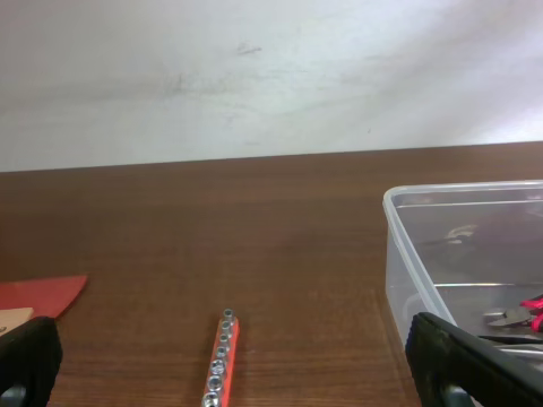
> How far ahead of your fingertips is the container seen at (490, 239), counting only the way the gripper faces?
18.6 cm
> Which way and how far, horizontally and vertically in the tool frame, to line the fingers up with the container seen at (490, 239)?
20.9 cm right, 8.5 cm down
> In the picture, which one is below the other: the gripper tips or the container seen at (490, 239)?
the gripper tips
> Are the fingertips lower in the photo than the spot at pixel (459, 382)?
no
